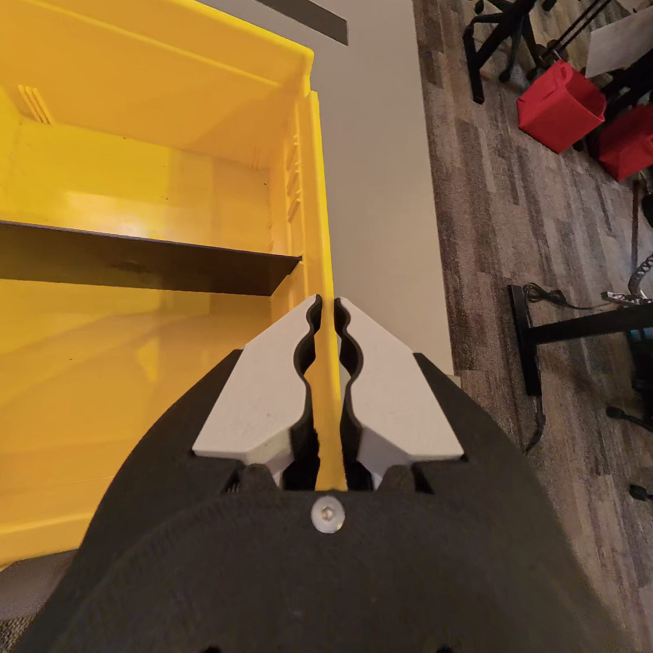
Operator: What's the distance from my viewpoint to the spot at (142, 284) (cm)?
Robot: Estimated at 19.8 cm.
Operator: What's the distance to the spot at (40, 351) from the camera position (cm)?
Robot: Close to 17.5 cm.
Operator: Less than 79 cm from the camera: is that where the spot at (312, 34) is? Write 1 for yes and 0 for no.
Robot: 1
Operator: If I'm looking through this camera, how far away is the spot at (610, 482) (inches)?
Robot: That's 54.4 in.
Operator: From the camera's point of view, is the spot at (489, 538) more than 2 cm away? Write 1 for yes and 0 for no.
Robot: 1
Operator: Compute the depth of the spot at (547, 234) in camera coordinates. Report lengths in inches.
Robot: Looks like 66.4 in.
